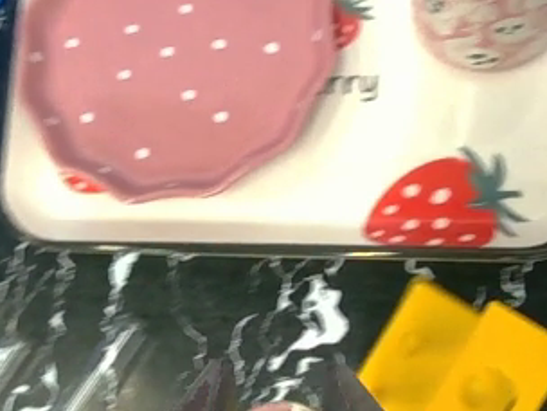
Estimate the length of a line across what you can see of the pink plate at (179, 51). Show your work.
Real size ~ 19.2 cm
Edges: (20, 51), (331, 35)
Size in the image = sqrt((331 - 20)**2 + (51 - 35)**2) = 311 px
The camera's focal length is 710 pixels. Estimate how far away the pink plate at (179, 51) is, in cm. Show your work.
Depth = focal length * real size / size in the image = 710 * 19.2 / 311 = 43.8 cm
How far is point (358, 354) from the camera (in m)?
0.394
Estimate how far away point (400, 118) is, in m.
0.405
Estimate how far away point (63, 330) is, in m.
0.428
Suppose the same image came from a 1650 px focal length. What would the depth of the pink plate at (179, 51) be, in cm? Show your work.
Depth = focal length * real size / size in the image = 1650 * 19.2 / 311 = 101.9 cm
